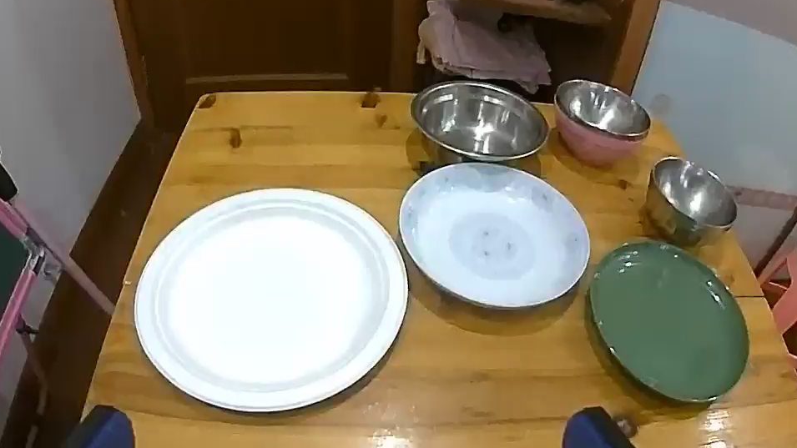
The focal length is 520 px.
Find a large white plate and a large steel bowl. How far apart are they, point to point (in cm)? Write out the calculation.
Large white plate: pixel (269, 298), depth ≈ 43.5 cm
Large steel bowl: pixel (478, 120), depth ≈ 56.9 cm
Gap in the image plane ≈ 29.7 cm
Depth gap = 56.9 - 43.5 = 13.4 cm
Distance = sqrt(gap in the image plane^2 + depth gap^2) = sqrt(29.7^2 + 13.4^2) = 32.6 cm
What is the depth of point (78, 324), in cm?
120.8
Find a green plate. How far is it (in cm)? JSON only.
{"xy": [668, 329], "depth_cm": 39.9}
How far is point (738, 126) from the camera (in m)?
0.878
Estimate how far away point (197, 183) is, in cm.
53.6
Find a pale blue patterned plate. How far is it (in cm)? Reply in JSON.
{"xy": [493, 233], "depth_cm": 47.5}
